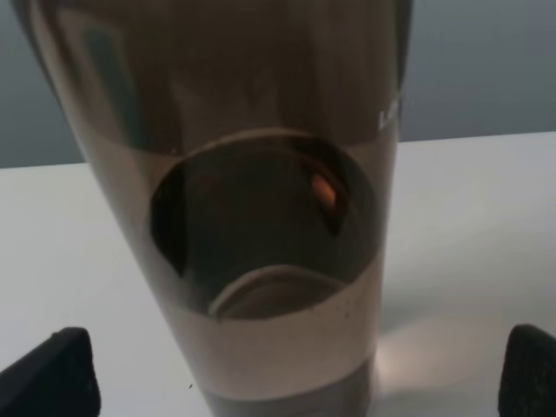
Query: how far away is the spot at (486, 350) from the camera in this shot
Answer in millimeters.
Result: 225 mm, roughly.
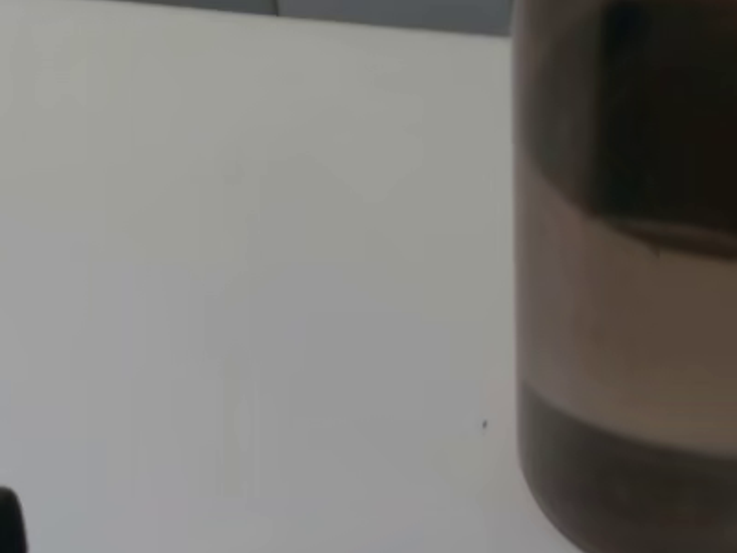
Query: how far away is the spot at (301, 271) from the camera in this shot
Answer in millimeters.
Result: 302 mm, roughly.
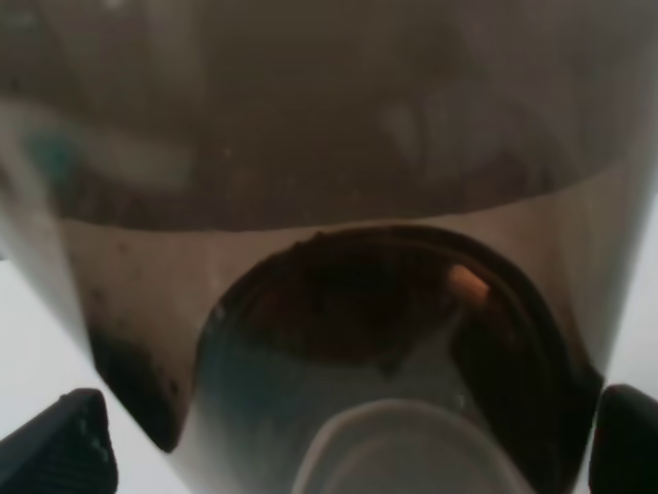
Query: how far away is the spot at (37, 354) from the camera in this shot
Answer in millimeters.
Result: 252 mm, roughly.
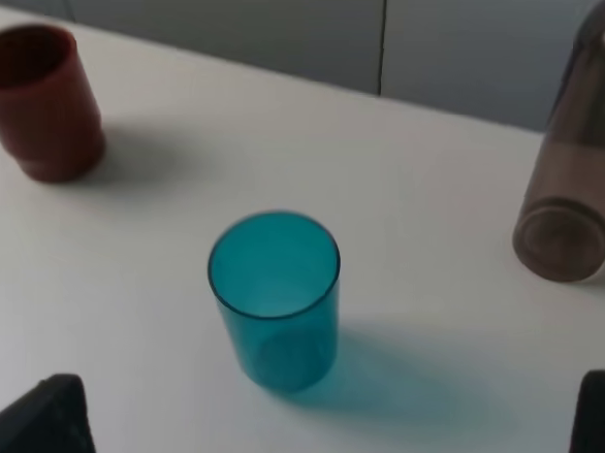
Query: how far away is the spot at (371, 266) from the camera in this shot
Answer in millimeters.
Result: 455 mm, roughly.
